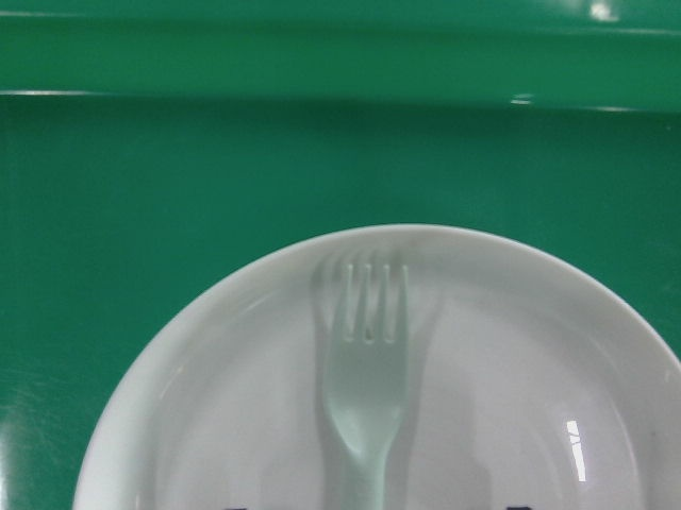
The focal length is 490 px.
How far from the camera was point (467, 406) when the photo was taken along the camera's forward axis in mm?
150

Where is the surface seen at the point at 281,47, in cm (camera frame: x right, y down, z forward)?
(-1.5, -5.5, 12.9)

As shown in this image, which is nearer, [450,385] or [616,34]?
[616,34]

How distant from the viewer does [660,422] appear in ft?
0.473

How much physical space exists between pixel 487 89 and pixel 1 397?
0.579ft

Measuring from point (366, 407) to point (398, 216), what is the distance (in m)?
0.059

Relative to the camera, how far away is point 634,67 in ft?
0.441

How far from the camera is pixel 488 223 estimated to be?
15.5 cm

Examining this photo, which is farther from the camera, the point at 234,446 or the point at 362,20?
the point at 234,446

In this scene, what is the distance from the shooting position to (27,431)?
0.506ft

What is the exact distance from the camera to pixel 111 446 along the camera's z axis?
0.442 ft

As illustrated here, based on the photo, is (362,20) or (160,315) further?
(160,315)

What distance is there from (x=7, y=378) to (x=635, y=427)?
19.3 cm

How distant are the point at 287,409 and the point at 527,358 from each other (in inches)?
2.91

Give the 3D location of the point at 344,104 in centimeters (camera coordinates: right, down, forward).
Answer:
(0.1, -4.7, 15.2)

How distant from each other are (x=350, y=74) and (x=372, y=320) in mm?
71

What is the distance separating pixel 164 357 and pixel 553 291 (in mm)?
110

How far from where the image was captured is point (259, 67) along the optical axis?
13.7cm

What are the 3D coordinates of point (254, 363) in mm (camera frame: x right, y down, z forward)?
(-25, 32, 146)

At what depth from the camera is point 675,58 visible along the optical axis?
130 millimetres

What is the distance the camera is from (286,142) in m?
0.153
